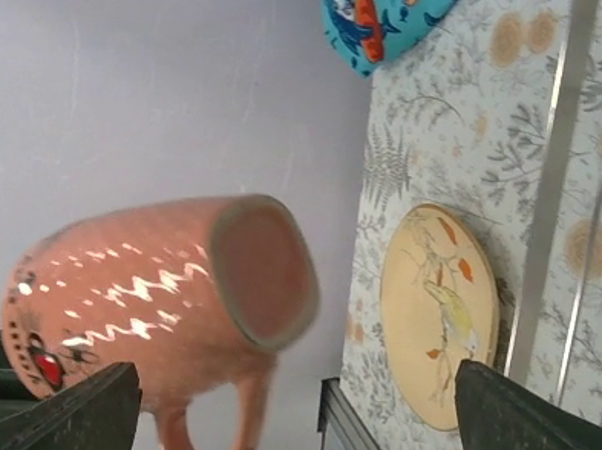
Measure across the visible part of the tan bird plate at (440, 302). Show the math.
Real span ≈ 19.9 cm
Edges: (439, 207), (439, 429)
Apparent span = 429 − 207 = 222 px
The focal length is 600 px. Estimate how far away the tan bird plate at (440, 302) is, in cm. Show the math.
Depth = focal length × real span ÷ apparent span = 600 × 19.9 ÷ 222 = 53.8 cm
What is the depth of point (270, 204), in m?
0.171
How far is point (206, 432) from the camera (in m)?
0.873
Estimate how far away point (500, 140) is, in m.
0.475
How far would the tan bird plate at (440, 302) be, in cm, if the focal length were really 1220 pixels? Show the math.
Depth = focal length × real span ÷ apparent span = 1220 × 19.9 ÷ 222 = 109.4 cm
